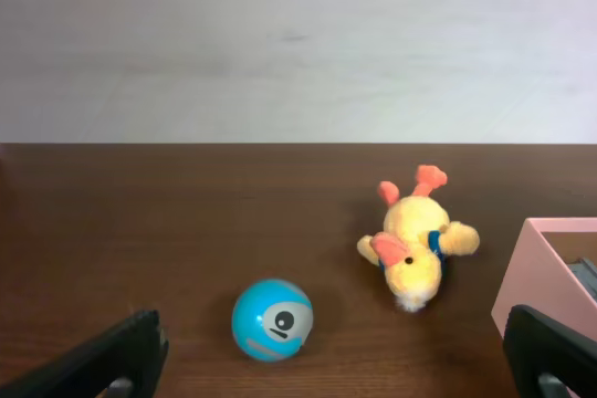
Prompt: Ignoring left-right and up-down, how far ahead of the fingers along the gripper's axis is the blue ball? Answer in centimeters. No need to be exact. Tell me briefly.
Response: 11 centimetres in the pointing direction.

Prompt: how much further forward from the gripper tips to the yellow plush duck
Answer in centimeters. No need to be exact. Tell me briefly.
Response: The yellow plush duck: 21 centimetres.

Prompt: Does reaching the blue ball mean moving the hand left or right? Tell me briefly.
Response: Should be left.

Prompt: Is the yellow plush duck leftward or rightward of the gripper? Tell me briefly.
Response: Should be right.

